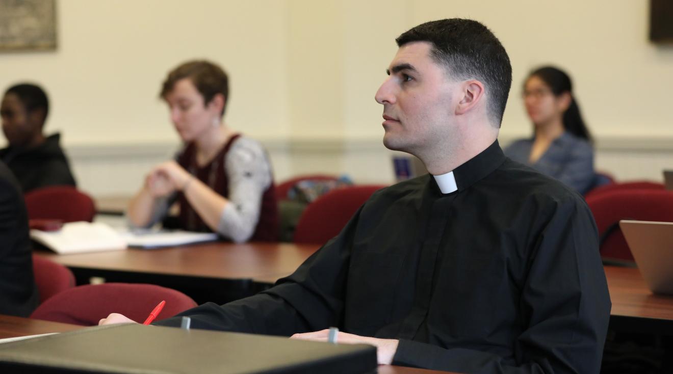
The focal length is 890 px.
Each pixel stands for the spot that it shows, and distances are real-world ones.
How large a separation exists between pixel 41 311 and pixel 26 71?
12.1ft

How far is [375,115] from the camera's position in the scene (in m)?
6.14

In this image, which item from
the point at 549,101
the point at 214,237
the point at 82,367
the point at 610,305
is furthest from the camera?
the point at 549,101

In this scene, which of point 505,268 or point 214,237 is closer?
point 505,268

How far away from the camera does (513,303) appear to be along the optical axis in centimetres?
158

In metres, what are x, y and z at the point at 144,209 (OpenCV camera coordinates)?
(-0.77, 0.09, 3.55)

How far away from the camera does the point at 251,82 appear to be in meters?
6.23

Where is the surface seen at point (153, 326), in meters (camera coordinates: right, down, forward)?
(-0.24, 0.19, 1.19)

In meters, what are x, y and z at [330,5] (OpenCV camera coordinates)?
(-0.04, -1.21, 5.94)

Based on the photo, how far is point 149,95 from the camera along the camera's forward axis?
579 cm

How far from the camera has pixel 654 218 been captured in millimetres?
2633

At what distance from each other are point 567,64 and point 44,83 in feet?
10.6

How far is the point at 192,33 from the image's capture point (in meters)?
5.96

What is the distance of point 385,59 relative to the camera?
616 cm

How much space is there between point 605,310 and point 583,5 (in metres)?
4.24

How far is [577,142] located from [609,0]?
107 centimetres

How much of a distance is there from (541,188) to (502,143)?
4.33 m

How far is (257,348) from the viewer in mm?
1040

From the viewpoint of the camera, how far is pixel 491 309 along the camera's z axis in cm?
158

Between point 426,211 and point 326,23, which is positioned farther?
point 326,23

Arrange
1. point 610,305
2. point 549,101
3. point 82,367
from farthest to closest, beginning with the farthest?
1. point 549,101
2. point 610,305
3. point 82,367

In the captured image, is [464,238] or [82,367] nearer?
[82,367]

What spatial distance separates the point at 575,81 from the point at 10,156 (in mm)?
3322
